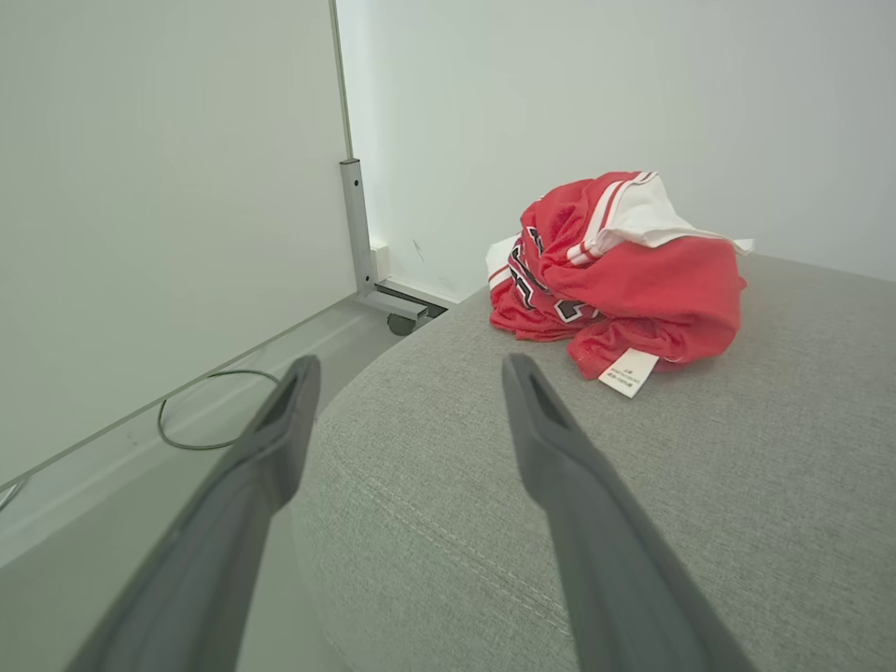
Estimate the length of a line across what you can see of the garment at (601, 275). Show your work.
Actual size ≈ 18.4 cm
Endpoints: (489, 282), (735, 267)
Size in the image = sqrt((735 - 489)^2 + (282 - 267)^2) = 246 px
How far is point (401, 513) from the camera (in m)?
0.268
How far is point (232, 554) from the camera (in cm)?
6.5
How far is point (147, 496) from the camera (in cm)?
71.9
